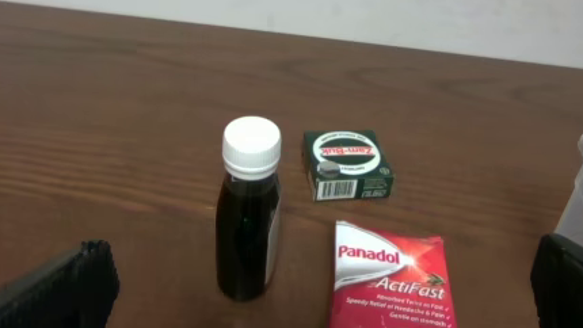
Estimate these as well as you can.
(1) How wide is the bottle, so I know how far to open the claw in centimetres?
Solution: 3.3 cm
